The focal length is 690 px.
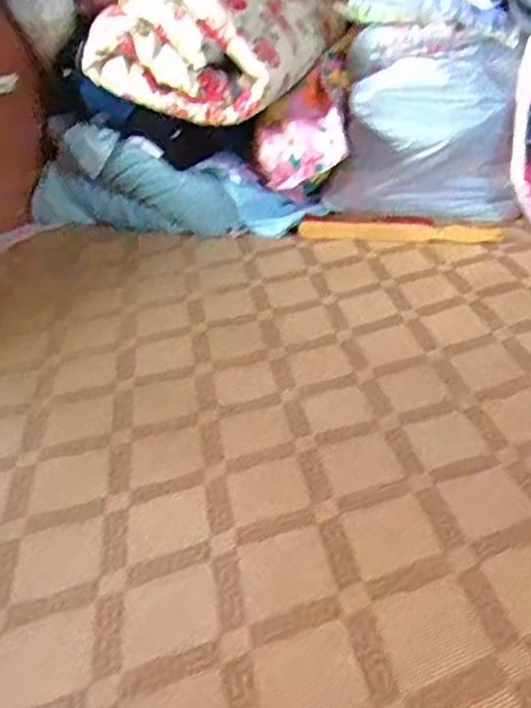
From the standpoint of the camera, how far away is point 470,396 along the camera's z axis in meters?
0.961

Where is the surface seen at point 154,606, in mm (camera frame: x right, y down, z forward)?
(-108, 246, 658)

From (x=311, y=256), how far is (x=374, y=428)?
22.65 inches

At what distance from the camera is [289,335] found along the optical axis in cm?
113.2

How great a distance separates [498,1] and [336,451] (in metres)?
1.039

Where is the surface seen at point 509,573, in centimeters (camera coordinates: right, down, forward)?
(23.9, 21.5, 67.3)

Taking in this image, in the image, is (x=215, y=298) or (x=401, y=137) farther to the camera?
(x=401, y=137)

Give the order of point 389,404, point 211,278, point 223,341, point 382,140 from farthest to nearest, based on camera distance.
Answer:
point 382,140
point 211,278
point 223,341
point 389,404

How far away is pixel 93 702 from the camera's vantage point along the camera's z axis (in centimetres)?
57.3

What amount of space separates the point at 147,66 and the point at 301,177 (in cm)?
38.5

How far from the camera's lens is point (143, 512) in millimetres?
779

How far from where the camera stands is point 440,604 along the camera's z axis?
0.647 m

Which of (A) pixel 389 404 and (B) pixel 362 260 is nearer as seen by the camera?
(A) pixel 389 404

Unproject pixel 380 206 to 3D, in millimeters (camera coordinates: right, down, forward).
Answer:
(256, -327, 1553)

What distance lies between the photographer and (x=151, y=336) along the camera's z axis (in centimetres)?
110.3

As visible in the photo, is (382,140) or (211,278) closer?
(211,278)

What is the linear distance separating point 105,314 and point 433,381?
1.889ft

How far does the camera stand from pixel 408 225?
138.1 centimetres

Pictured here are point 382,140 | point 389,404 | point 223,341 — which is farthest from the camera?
point 382,140

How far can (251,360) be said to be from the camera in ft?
3.508

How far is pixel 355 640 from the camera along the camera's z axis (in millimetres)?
619

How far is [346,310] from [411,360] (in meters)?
0.207

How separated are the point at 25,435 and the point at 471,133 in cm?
101.8
